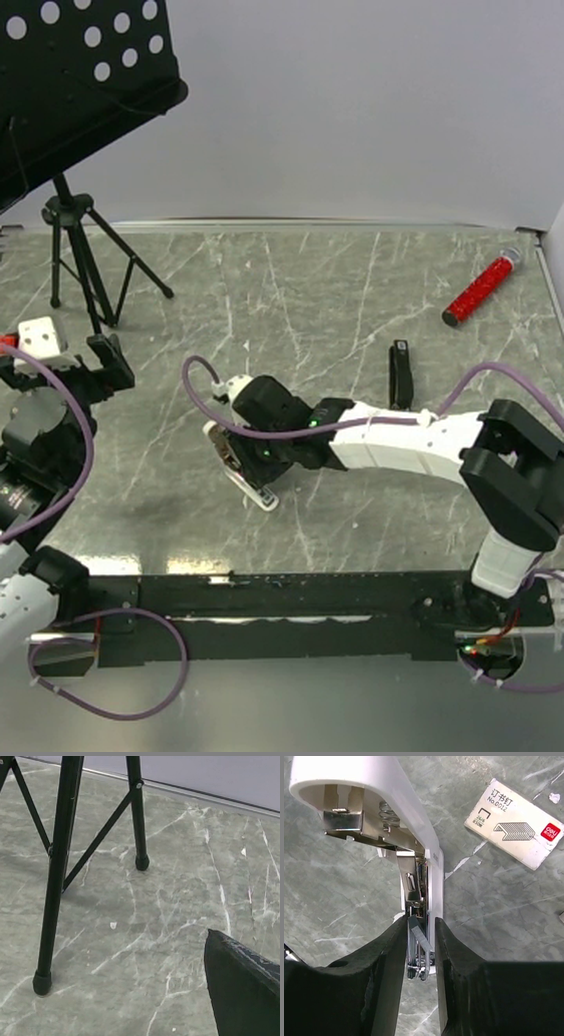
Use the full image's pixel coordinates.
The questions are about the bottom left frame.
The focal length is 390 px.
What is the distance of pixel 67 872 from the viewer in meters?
0.499

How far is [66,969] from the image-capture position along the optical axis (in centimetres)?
41.8

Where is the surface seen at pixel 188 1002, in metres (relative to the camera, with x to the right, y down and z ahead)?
(0.051, 0.114, 0.430)

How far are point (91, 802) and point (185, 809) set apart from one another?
15.2cm

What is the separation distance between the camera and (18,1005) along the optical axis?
1.249 ft

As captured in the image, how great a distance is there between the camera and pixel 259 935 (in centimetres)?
51.2

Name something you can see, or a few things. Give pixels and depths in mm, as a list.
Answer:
- marbled tabletop (269, 898): 556 mm

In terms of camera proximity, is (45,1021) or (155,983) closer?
(45,1021)

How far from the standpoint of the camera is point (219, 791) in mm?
687

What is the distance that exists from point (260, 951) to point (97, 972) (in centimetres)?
20.7

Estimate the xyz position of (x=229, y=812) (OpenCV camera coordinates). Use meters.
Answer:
(0.145, -0.137, 0.657)

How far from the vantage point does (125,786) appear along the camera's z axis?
63.7 cm

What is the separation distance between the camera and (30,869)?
48.8cm

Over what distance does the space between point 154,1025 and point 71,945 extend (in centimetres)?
12.3

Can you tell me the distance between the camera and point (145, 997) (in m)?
0.421

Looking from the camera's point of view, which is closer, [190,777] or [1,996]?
[1,996]

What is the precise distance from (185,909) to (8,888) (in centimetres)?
22.3
